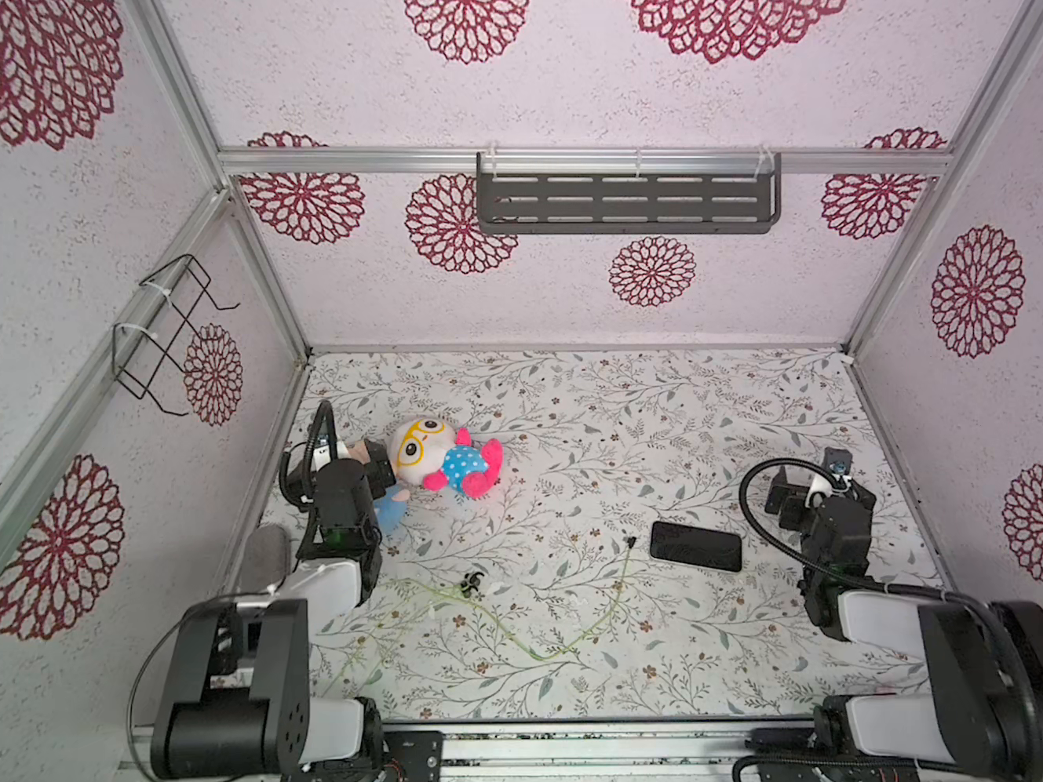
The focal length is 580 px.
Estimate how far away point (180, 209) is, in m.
0.883
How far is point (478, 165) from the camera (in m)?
0.916
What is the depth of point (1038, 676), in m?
0.476
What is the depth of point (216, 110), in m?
0.898
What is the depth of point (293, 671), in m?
0.453
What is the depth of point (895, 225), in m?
1.067
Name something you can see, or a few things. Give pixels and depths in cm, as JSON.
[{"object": "black smartphone", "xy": [666, 538], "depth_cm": 97.9}]
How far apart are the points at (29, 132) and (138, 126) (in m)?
0.184
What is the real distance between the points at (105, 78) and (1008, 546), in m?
1.394
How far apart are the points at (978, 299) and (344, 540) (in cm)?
101.6
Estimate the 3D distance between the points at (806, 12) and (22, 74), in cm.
94.9
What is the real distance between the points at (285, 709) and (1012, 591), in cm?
97.7
